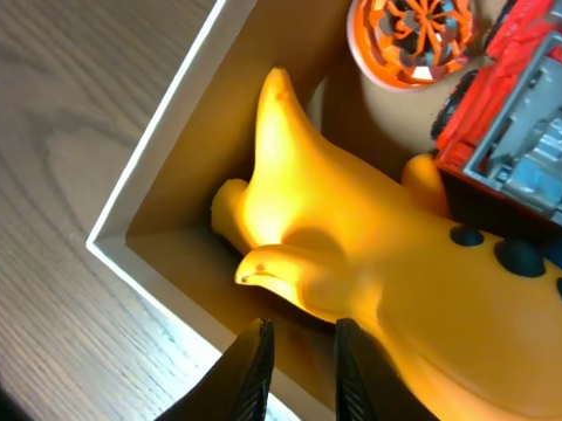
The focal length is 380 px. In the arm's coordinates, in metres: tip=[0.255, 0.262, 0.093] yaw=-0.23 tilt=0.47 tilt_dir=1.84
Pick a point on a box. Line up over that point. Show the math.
Box: at (153, 240)
Spot straight below the gripper: (319, 320)
Offset right in the picture ≈ -0.059 m
Offset up in the picture ≈ 0.022 m
Picture right, in the arm's axes = (cos(yaw), sin(yaw)) = (cos(-0.23), sin(-0.23)) = (0.974, -0.228)
Picture up, in the arm's axes = (-sin(yaw), cos(yaw)) = (0.228, 0.974)
Move = offset right × picture right + offset up × picture up = -0.059 × (0.974, -0.228) + 0.022 × (0.228, 0.974) = (-0.052, 0.035) m
Target = tip + move = (0.255, 0.262) + (-0.052, 0.035) = (0.203, 0.297) m
Distance to move = √((-0.052)² + 0.035²) = 0.063 m
Lined up already (within 0.02 m)? 0.063 ≥ 0.02, so no
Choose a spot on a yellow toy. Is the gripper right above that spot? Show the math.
Yellow toy: at (481, 325)
Spot straight below the gripper: (319, 320)
Offset right in the picture ≈ 0.045 m
Offset up in the picture ≈ 0.004 m
Picture right, in the arm's axes = (cos(yaw), sin(yaw)) = (cos(-0.23), sin(-0.23)) = (0.974, -0.228)
Picture up, in the arm's axes = (-sin(yaw), cos(yaw)) = (0.228, 0.974)
Move = offset right × picture right + offset up × picture up = 0.045 × (0.974, -0.228) + 0.004 × (0.228, 0.974) = (0.045, -0.006) m
Target = tip + move = (0.255, 0.262) + (0.045, -0.006) = (0.300, 0.256) m
Distance to move = √(0.045² + (-0.006)²) = 0.045 m
Lined up (within 0.02 m)? 0.045 ≥ 0.02, so no
